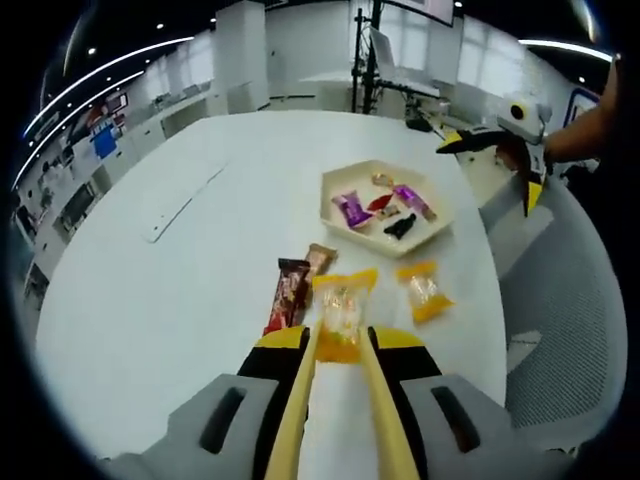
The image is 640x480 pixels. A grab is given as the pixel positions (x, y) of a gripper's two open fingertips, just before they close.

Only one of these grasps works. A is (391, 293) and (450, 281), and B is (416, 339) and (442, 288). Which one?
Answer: A

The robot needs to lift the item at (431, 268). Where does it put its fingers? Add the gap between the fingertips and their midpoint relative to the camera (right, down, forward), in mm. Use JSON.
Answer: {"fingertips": [[390, 295], [450, 285]], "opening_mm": 85, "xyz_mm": [106, 65, 235]}

